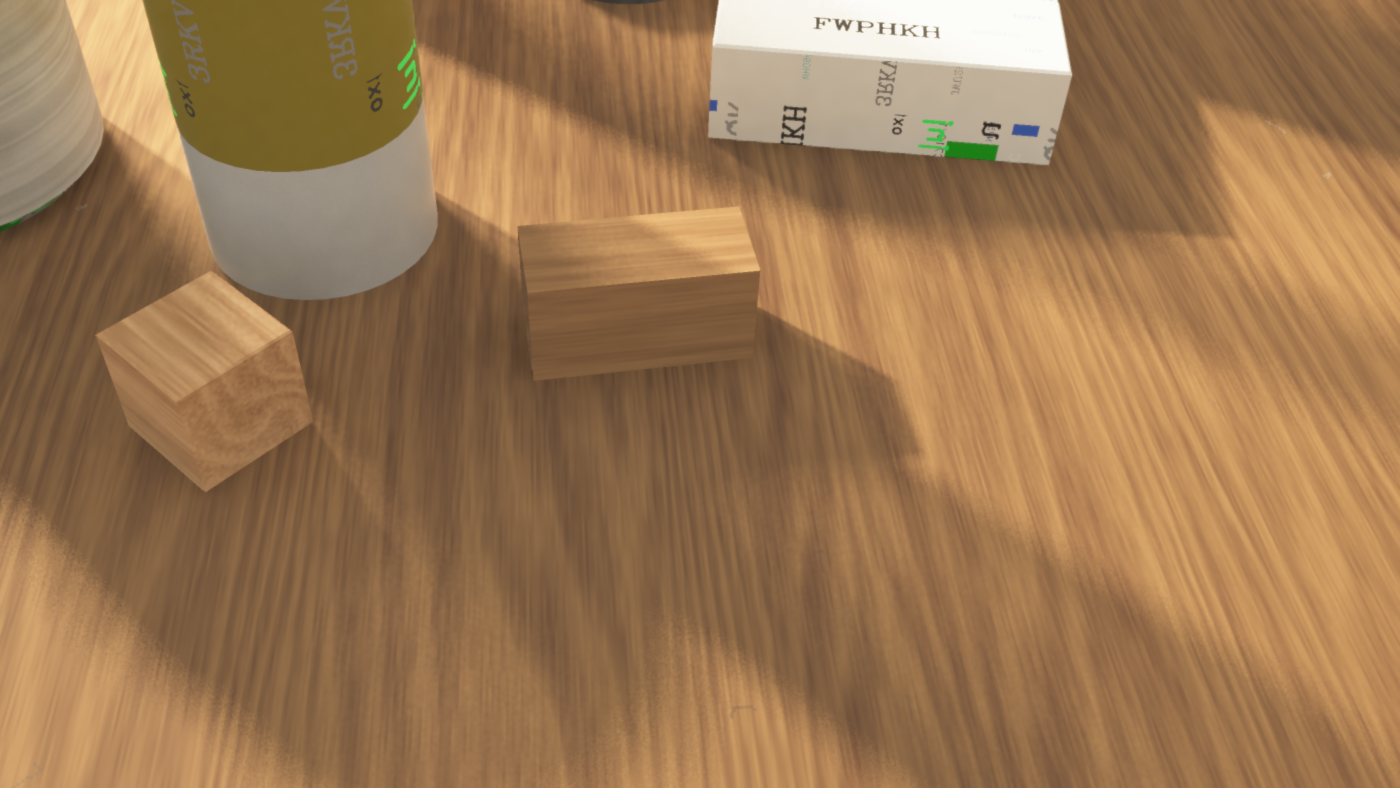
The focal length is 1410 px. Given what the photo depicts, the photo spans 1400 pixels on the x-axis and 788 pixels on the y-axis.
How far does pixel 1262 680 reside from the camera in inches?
11.37

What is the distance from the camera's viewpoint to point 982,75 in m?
0.39

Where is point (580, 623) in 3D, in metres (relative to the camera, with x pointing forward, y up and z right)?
(0.293, -0.047, -0.025)

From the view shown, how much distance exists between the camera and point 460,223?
15.08 inches

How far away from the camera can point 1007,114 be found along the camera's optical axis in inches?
15.73

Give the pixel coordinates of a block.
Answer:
(638,292)

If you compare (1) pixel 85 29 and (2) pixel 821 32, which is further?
(1) pixel 85 29

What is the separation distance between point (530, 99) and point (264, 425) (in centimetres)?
15.2

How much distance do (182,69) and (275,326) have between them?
6.3 cm

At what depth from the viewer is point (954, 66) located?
1.280ft

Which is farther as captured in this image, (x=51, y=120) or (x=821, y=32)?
(x=821, y=32)

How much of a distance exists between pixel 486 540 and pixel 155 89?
204 millimetres

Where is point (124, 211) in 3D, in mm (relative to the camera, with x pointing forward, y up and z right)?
(381, 49, -155)

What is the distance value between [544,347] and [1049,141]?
16.5 cm

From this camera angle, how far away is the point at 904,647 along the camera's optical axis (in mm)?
291

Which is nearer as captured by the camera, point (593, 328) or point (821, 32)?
point (593, 328)

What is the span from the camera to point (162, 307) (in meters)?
0.31

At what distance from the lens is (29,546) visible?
0.989ft
